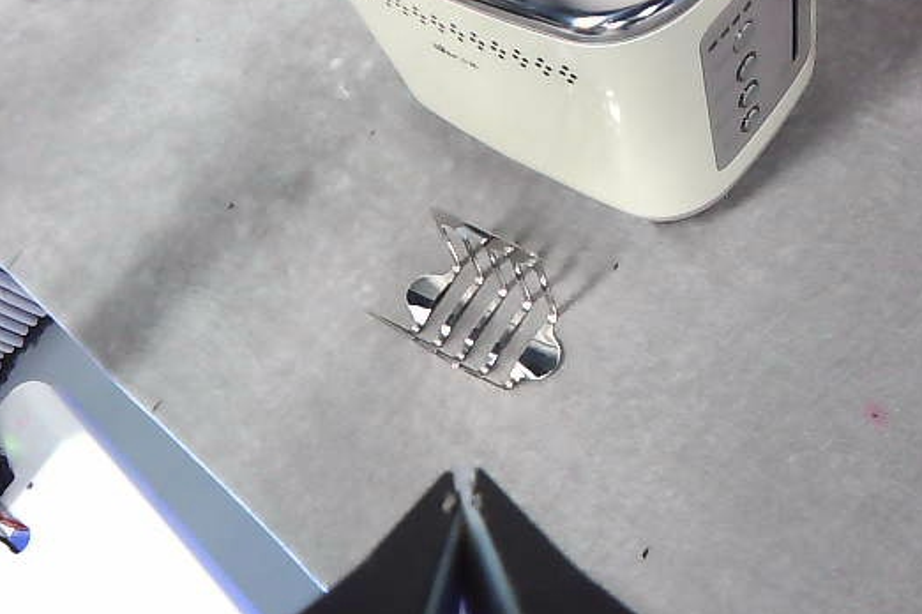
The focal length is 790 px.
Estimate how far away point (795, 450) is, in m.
0.401
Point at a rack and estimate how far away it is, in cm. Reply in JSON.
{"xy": [486, 306], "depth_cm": 49.3}
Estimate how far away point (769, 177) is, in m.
0.455
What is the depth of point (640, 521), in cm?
41.6
